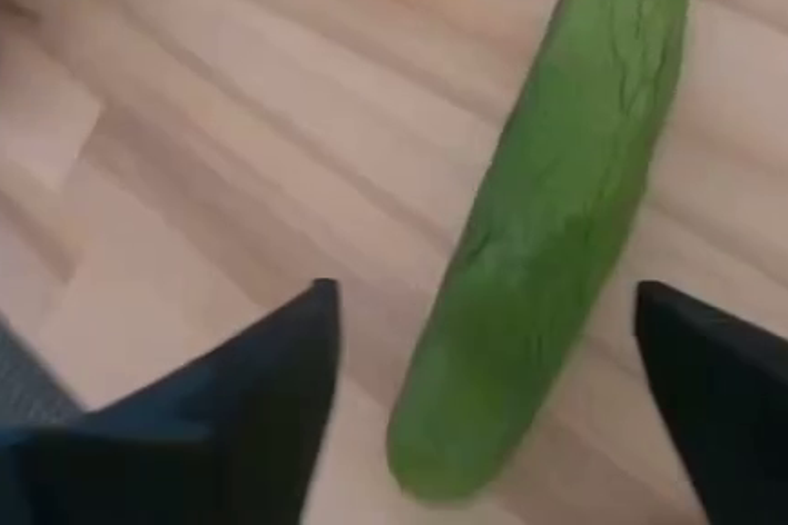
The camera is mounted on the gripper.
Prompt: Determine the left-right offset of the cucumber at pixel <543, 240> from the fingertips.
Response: 1.1 cm right.

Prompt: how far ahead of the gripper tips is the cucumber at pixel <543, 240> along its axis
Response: About 1.6 cm.

